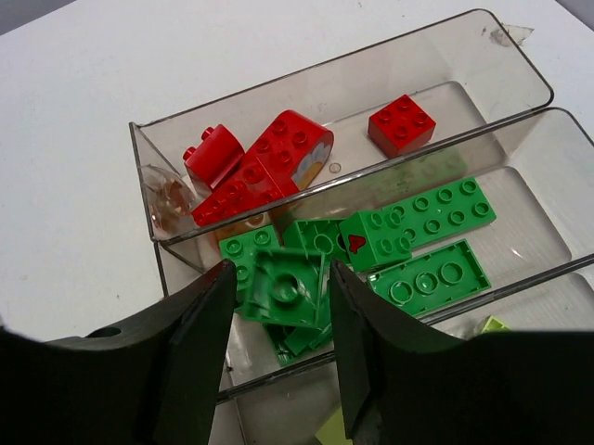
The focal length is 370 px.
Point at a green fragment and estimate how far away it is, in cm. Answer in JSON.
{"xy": [442, 277], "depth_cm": 21.1}
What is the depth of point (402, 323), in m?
0.085
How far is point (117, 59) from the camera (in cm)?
32.2
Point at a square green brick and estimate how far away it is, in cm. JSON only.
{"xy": [376, 241], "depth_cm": 20.2}
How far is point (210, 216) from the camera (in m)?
0.217
